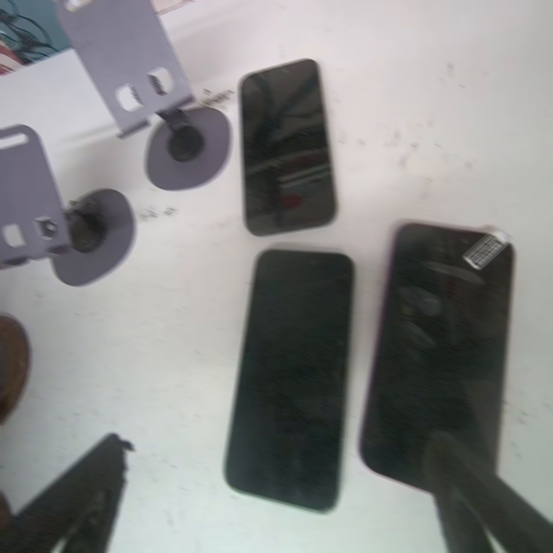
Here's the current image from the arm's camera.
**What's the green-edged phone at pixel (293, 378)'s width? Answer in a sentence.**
Edge to edge, the green-edged phone at pixel (293, 378) spans 7.0 cm.

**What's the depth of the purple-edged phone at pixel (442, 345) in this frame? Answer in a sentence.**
In camera coordinates, the purple-edged phone at pixel (442, 345) has a depth of 18.7 cm.

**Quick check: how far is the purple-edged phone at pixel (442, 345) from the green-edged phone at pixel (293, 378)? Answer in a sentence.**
The distance from the purple-edged phone at pixel (442, 345) to the green-edged phone at pixel (293, 378) is 9.2 cm.

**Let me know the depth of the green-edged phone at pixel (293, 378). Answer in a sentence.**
The z-distance from the camera to the green-edged phone at pixel (293, 378) is 19.8 cm.

